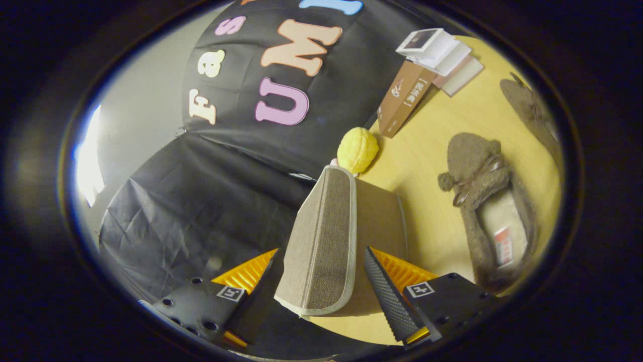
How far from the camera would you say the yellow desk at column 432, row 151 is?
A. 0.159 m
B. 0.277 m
B
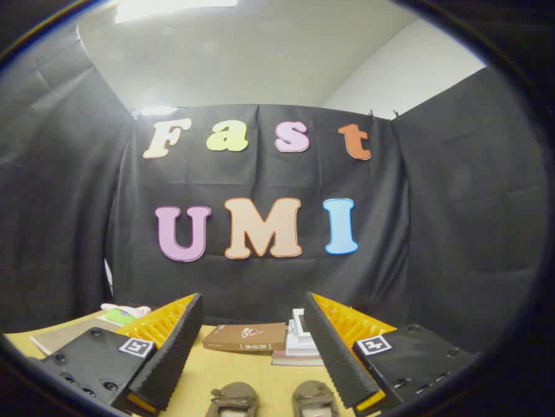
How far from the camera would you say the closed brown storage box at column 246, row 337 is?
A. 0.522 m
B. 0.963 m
A
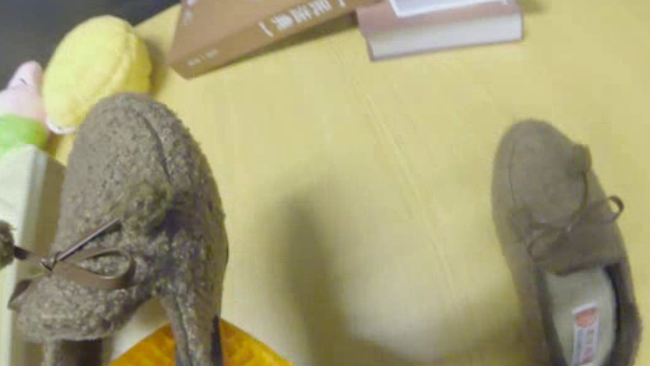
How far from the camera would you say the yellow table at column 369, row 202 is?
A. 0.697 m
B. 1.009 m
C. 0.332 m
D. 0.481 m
C
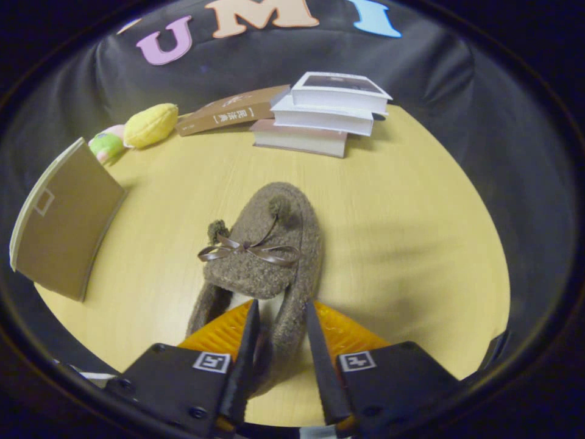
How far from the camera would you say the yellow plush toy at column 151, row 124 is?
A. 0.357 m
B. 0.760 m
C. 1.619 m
A
